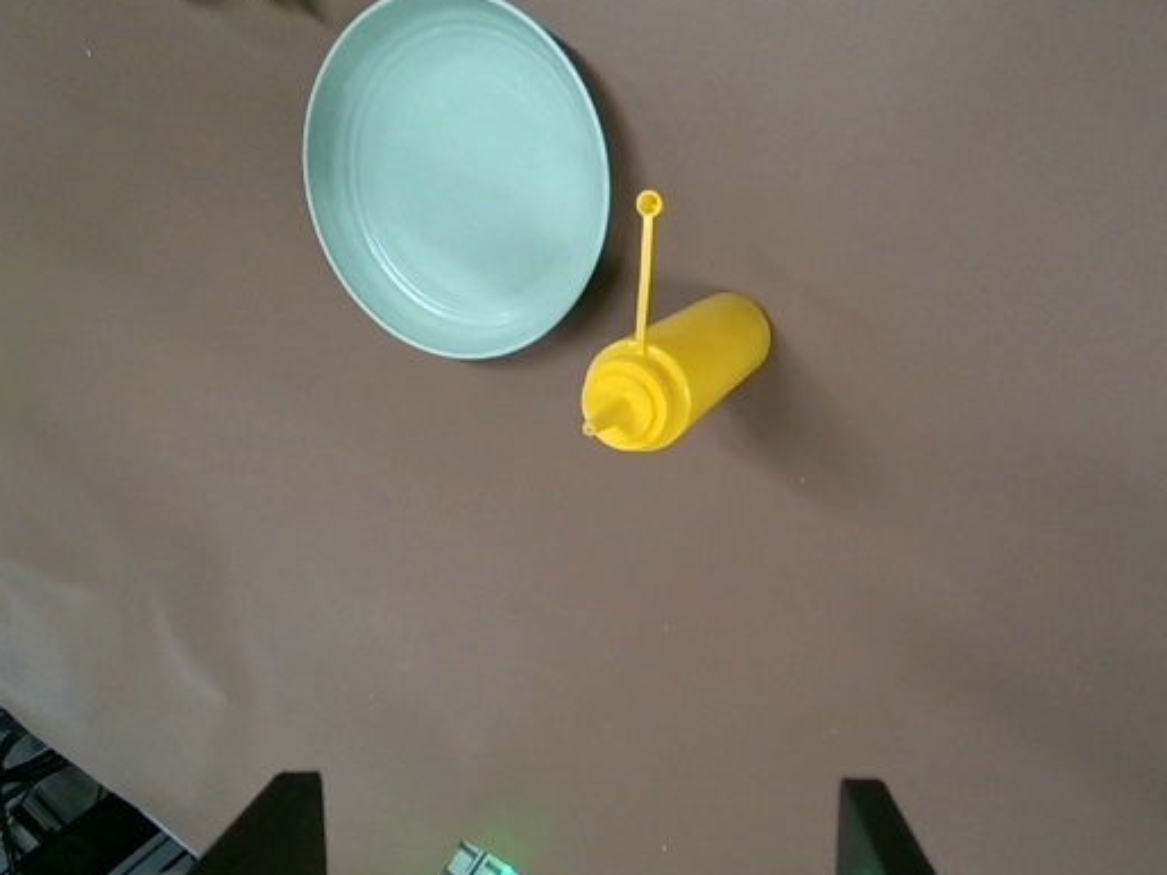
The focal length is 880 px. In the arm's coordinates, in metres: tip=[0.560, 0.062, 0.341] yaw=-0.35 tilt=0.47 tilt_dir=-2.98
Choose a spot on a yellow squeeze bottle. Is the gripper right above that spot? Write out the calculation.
Yellow squeeze bottle: pixel (653, 381)
Where the gripper would land: (883, 389)
Gap right in the picture: about -0.069 m
Gap up in the picture: about 0.030 m
Picture right, in the arm's axes = (cos(yaw), sin(yaw)) = (cos(-0.35), sin(-0.35)) = (0.939, -0.343)
Picture up, in the arm's axes = (-sin(yaw), cos(yaw)) = (0.343, 0.939)
Move = gap right * picture right + gap up * picture up = -0.069 * (0.939, -0.343) + 0.030 * (0.343, 0.939) = (-0.055, 0.052) m
New position = tip + move = (0.560, 0.062) + (-0.055, 0.052) = (0.505, 0.114) m
Length of the move = sqrt((-0.055)^2 + 0.052^2) = 0.076 m
Lined up (within 0.02 m)? 0.076 >= 0.02, so no
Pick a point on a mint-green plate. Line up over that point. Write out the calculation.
Mint-green plate: pixel (456, 184)
Where the gripper would land: (883, 389)
Gap right in the picture: about -0.256 m
Gap up in the picture: about 0.103 m
Picture right, in the arm's axes = (cos(yaw), sin(yaw)) = (cos(-0.35), sin(-0.35)) = (0.939, -0.343)
Picture up, in the arm's axes = (-sin(yaw), cos(yaw)) = (0.343, 0.939)
Move = gap right * picture right + gap up * picture up = -0.256 * (0.939, -0.343) + 0.103 * (0.343, 0.939) = (-0.205, 0.185) m
New position = tip + move = (0.560, 0.062) + (-0.205, 0.185) = (0.355, 0.247) m
Length of the move = sqrt((-0.205)^2 + 0.185^2) = 0.276 m
Lined up to begin with (within 0.02 m)? 0.276 >= 0.02, so no
